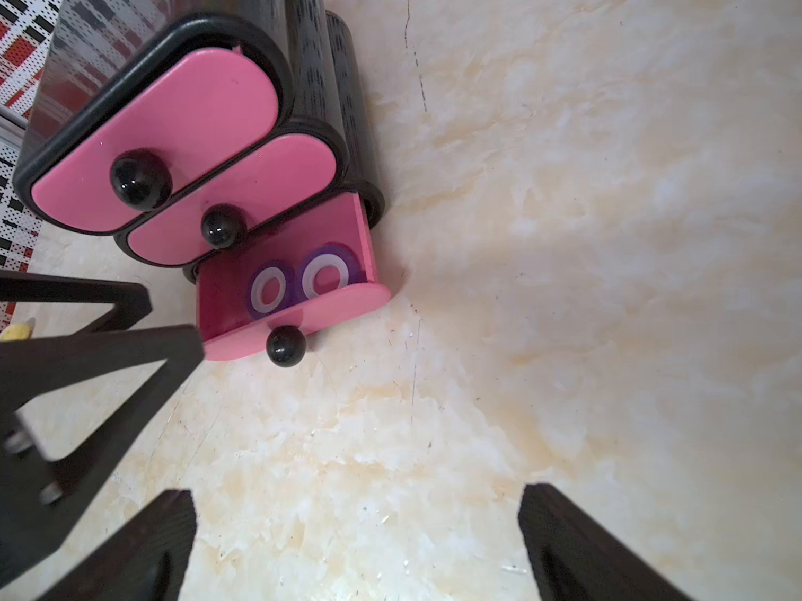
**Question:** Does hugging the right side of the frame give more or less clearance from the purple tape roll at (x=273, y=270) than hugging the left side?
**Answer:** more

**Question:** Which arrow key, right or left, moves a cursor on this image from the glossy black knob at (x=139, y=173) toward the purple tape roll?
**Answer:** right

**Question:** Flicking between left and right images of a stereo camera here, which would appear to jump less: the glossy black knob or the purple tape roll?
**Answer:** the purple tape roll

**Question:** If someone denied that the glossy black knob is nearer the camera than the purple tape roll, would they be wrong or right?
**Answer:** wrong

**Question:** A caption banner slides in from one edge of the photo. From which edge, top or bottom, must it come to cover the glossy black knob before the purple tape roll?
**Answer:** top

